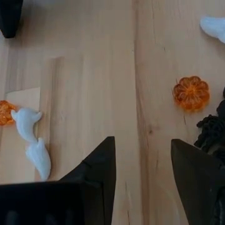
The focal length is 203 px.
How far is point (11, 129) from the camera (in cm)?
18.6
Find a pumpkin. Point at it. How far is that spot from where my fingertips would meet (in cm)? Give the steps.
Where the fingertips would meet: pixel (155, 149), depth ≈ 11.0 cm
Pumpkin: pixel (191, 92), depth ≈ 13.0 cm
Ahead = object depth - fingertip depth = 13.0 - 11.0 = 2.0 cm
Right of the fingertips ≈ 2.5 cm
Down from the fingertips ≈ -3.3 cm
Straight-line distance = sqrt(ahead^2 + right^2 + down^2) = sqrt(2.0^2 + 2.5^2 + (-3.3)^2) = 4.6 cm
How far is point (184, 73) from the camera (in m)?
0.143
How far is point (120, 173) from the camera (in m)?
0.143
